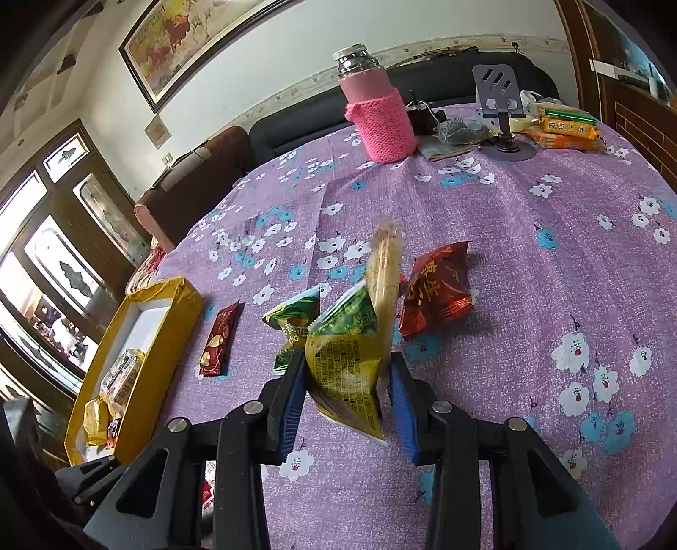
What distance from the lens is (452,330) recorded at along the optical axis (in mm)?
153

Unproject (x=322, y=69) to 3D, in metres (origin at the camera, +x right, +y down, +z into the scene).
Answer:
(-0.142, -1.358, 1.160)

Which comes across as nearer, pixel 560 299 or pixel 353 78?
pixel 560 299

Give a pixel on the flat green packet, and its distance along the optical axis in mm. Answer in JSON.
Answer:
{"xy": [292, 322], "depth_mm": 170}

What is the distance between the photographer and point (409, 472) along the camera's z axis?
10.9 cm

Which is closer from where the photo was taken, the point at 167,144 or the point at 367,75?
the point at 367,75

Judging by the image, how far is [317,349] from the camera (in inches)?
4.17

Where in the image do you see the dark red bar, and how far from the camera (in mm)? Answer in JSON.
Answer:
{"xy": [220, 339], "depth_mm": 222}

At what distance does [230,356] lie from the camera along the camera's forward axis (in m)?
0.217

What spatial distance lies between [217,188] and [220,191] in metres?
0.031

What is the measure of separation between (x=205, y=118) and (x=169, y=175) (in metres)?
0.870

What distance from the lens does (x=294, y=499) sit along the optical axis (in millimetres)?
117

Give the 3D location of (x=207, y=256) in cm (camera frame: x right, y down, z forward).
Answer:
(-21.2, -5.4, 35.8)

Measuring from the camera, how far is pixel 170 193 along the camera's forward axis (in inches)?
43.96

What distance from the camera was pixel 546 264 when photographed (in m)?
0.133

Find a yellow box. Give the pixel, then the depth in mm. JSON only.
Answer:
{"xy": [169, 339], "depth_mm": 235}

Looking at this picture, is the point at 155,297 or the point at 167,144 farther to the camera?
the point at 167,144

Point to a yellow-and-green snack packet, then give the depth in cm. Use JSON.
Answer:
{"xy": [351, 381], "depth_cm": 10.1}

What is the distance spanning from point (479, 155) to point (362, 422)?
1.051 feet

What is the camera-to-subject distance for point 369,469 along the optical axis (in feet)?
0.387

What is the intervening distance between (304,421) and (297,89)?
1.820 meters
